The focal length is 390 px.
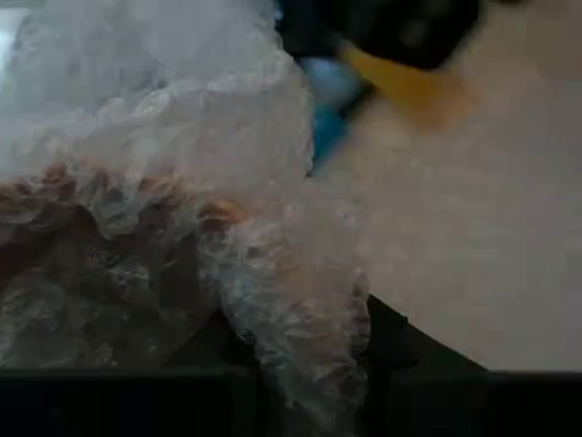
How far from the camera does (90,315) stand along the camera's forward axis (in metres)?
0.088

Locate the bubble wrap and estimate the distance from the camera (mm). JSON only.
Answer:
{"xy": [290, 328], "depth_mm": 63}

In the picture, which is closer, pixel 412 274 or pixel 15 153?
pixel 15 153

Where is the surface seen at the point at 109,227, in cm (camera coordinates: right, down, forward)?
(-3.9, 0.2, 8.1)

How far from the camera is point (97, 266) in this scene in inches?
3.34

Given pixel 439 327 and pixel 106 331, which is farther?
pixel 439 327

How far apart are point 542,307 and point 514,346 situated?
0.097 ft

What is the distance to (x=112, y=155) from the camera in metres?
0.080

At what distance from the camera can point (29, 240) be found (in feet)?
0.267

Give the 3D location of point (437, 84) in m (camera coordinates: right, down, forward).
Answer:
(0.195, -0.180, 0.547)

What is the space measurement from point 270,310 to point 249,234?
1.4cm

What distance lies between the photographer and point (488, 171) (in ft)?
1.279

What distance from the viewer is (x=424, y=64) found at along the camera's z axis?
23.3cm

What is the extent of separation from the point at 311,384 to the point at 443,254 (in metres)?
0.315

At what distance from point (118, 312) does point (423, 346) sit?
0.215 ft

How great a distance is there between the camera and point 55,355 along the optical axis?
88mm

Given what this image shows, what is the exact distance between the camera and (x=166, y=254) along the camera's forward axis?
0.270ft

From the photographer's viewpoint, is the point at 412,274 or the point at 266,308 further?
the point at 412,274
